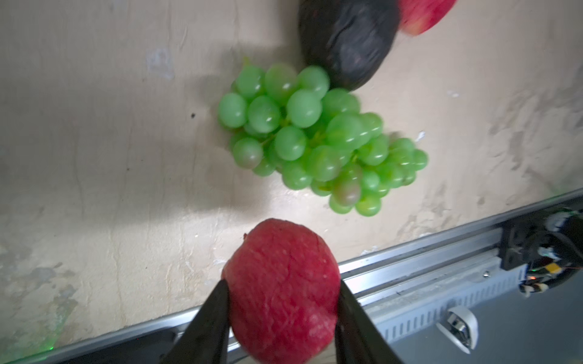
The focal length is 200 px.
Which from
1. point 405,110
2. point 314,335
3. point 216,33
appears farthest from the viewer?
point 405,110

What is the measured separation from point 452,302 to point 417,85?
0.870ft

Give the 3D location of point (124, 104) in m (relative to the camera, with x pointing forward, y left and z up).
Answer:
(0.129, 0.098, 0.042)

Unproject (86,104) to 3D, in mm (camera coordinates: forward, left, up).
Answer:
(124, 118, 40)

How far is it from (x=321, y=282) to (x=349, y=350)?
22mm

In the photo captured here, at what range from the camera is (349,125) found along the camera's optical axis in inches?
4.16

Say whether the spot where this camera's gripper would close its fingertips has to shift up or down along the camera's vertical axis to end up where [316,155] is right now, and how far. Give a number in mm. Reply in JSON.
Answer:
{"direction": "up", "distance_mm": 61}

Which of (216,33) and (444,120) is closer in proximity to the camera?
(216,33)

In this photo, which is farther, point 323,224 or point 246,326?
point 323,224

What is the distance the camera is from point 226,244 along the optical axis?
16.8 centimetres

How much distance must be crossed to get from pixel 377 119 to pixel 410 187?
109mm

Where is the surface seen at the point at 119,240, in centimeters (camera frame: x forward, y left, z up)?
(14.5, 11.4, -4.3)

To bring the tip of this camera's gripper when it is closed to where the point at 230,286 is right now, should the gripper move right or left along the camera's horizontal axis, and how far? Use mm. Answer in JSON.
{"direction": "left", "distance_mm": 20}

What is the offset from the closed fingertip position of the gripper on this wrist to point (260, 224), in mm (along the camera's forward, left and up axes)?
(3, 9, 29)

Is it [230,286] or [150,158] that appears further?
[150,158]

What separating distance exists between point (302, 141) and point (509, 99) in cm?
26.7

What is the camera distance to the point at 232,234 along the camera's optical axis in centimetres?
16.7

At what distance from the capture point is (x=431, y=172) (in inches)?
8.38

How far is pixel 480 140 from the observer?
223 mm

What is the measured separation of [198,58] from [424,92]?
0.195 metres

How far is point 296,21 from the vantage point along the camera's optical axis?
0.480ft

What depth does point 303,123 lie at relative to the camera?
0.107 meters

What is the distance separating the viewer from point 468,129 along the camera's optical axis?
21.4cm

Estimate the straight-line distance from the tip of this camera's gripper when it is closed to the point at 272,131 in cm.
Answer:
8.5

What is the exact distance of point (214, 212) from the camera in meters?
0.159

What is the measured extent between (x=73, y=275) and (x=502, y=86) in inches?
16.23

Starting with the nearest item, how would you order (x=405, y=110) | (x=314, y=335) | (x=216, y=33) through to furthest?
1. (x=314, y=335)
2. (x=216, y=33)
3. (x=405, y=110)
